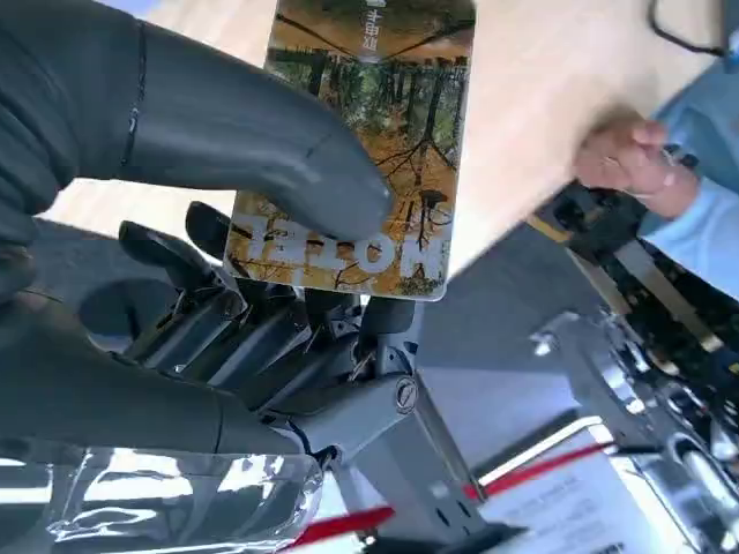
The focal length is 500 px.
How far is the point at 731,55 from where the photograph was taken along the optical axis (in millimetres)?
445

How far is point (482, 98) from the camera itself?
1.279 feet

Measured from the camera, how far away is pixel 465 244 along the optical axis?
0.55 m

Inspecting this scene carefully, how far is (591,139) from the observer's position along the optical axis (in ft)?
1.56

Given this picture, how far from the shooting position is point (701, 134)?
0.74m

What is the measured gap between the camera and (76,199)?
1.028ft
